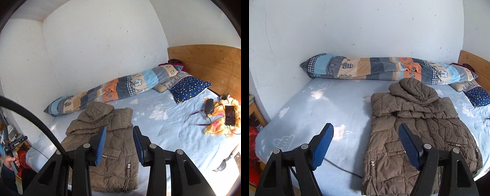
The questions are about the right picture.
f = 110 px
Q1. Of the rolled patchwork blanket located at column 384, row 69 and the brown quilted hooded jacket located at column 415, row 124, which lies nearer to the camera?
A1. I'd say the brown quilted hooded jacket.

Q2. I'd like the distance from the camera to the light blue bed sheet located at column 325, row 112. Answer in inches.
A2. I'd estimate 21.0 inches.

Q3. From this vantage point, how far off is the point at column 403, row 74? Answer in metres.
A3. It's 0.858 metres away.

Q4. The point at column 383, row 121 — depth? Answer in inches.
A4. I'd estimate 17.4 inches.

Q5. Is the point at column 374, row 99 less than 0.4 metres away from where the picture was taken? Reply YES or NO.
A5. NO.

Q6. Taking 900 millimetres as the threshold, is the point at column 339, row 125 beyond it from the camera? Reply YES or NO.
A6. NO.

